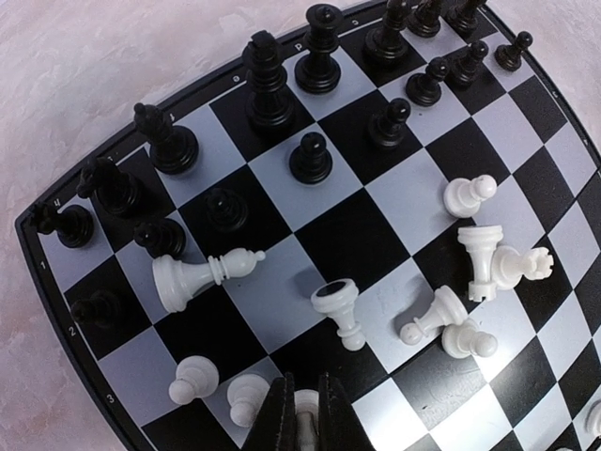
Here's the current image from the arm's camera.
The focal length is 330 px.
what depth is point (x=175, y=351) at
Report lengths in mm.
111
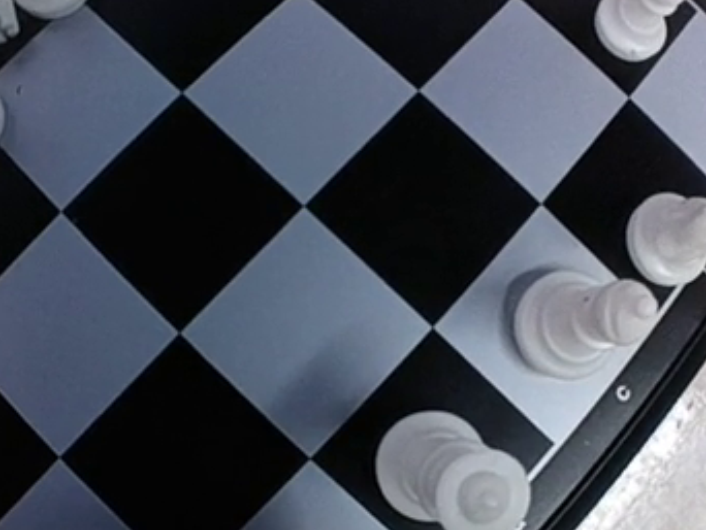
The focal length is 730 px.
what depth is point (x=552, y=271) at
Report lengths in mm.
133
